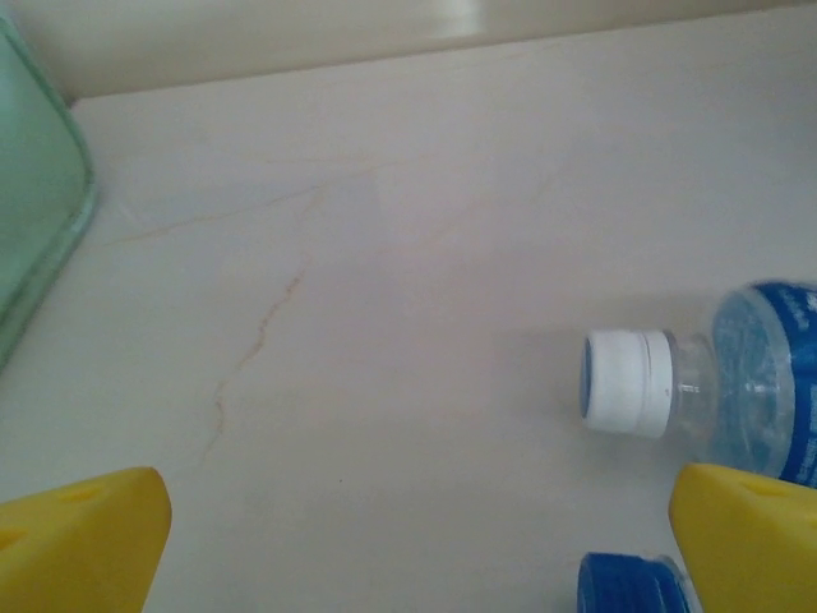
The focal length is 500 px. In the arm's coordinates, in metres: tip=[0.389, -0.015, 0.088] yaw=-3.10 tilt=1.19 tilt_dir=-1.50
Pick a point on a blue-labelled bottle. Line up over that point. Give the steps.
Blue-labelled bottle: at (735, 383)
Spot straight below the gripper: (440, 589)
Offset right in the image: about 0.085 m
Offset up in the image: about 0.038 m
Image right, in the arm's axes = (cos(yaw), sin(yaw)) = (cos(-3.10), sin(-3.10)) = (-0.999, -0.042)
Image up, in the arm's axes = (-sin(yaw), cos(yaw)) = (0.042, -0.999)
Move = offset right * image right + offset up * image up = 0.085 * (-0.999, -0.042) + 0.038 * (0.042, -0.999) = (-0.083, -0.042) m
Target = tip + move = (0.389, -0.015) + (-0.083, -0.042) = (0.306, -0.057) m
Distance to move = sqrt((-0.083)^2 + (-0.042)^2) = 0.093 m
Lined up already (within 0.02 m)? 0.093 >= 0.02, so no
